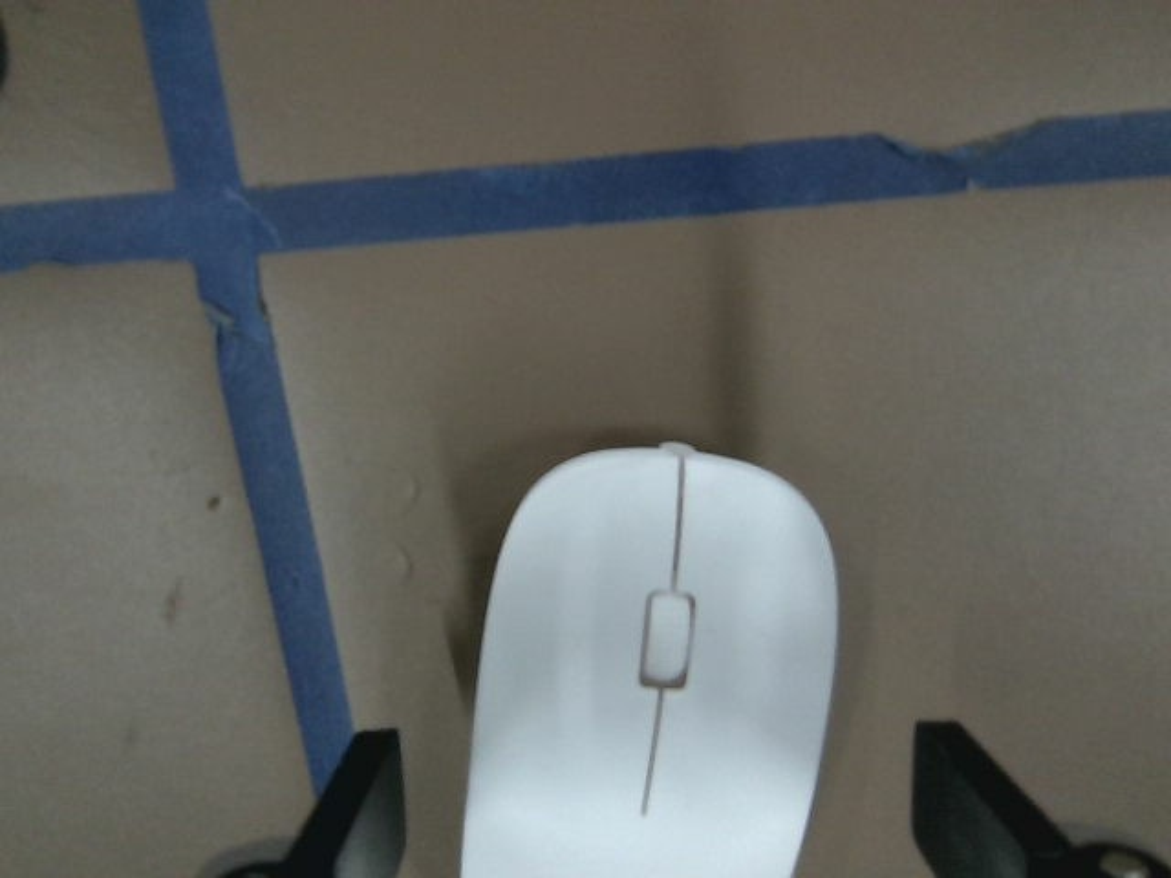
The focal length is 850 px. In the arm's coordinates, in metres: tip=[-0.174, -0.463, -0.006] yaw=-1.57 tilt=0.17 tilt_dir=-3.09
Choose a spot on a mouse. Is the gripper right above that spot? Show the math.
Mouse: at (661, 644)
Going straight down, the gripper lands at: (653, 751)
Gap right in the image ≈ 0.000 m
Gap up in the image ≈ 0.032 m
Image right, in the arm's axes = (cos(yaw), sin(yaw)) = (cos(-1.57), sin(-1.57)) = (0.001, -1.000)
Image up, in the arm's axes = (-sin(yaw), cos(yaw)) = (1.000, 0.001)
Move = gap right · image right + gap up · image up = 0.000 · (0.001, -1.000) + 0.032 · (1.000, 0.001) = (0.032, 0.000) m
Goal = tip + move = (-0.174, -0.463) + (0.032, 0.000) = (-0.142, -0.463) m
Distance to move = √(0.032² + 0.000²) = 0.032 m
Lined up (within 0.02 m)? 0.032 ≥ 0.02, so no
